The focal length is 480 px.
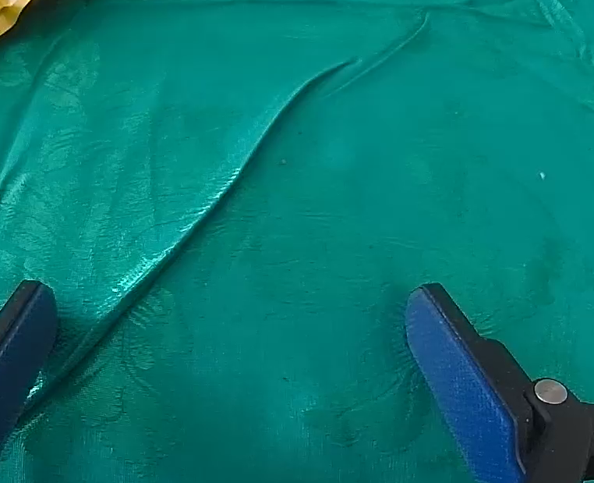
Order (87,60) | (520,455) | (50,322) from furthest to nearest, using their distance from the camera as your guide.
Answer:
1. (87,60)
2. (50,322)
3. (520,455)

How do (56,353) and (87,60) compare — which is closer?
(56,353)

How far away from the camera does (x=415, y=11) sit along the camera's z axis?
19.3cm

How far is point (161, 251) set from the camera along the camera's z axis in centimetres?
12.6

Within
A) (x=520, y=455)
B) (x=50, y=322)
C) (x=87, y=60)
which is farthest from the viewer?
(x=87, y=60)

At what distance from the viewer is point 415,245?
0.444 ft

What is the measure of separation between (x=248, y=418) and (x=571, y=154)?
14.5cm

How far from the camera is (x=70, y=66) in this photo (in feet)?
0.513

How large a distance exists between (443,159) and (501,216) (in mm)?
27

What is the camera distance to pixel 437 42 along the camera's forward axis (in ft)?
0.601

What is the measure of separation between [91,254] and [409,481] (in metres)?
0.101

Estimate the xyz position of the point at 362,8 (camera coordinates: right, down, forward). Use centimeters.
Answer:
(3.1, -9.8, 19.0)

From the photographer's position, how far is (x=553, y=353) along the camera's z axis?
0.402ft

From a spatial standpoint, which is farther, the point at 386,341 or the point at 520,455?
the point at 386,341

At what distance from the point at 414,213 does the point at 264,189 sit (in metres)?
0.045

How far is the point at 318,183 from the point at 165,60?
0.075m

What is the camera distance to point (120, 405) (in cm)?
10.5

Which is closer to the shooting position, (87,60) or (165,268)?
(165,268)

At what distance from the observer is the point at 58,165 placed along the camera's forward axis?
13.5 centimetres

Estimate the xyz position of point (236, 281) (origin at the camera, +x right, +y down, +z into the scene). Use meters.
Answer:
(-0.015, 0.010, 0.125)

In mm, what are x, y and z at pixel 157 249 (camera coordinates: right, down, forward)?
(-37, 3, 126)

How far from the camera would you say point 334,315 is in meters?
0.123

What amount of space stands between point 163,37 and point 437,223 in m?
0.122
